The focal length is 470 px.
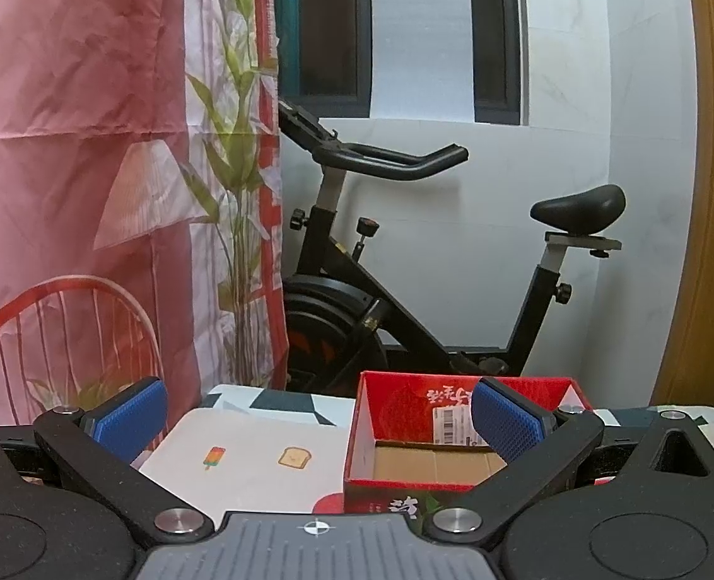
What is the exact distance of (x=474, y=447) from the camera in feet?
2.13

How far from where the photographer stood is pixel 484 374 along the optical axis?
0.98 m

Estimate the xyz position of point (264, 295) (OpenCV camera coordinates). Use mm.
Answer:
(-198, 12, 999)

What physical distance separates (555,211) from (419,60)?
69.9cm

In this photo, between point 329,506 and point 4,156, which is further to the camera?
point 329,506

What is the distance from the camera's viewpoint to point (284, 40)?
146.2 centimetres

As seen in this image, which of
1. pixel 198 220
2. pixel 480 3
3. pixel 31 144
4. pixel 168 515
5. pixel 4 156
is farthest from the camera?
pixel 480 3

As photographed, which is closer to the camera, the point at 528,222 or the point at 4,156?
the point at 4,156

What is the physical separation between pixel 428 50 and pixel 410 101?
18.5cm

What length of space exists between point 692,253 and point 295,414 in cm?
80.7

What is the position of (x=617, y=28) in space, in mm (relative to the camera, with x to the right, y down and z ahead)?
(773, -739, 1057)

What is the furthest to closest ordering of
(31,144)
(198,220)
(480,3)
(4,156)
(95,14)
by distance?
(480,3) > (198,220) > (95,14) > (31,144) > (4,156)

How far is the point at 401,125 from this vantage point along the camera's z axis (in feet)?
4.37

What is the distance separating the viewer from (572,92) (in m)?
1.20

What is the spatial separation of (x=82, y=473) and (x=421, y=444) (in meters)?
0.64

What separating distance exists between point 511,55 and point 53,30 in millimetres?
1350

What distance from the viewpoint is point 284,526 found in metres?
0.06

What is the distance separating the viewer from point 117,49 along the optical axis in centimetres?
43.8

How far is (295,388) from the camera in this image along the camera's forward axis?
1.27 m

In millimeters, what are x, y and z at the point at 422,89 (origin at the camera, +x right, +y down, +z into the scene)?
(216, -633, 1398)

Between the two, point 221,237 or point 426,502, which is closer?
point 426,502

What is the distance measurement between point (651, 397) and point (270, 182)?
0.97 m

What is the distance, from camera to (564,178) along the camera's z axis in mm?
1284
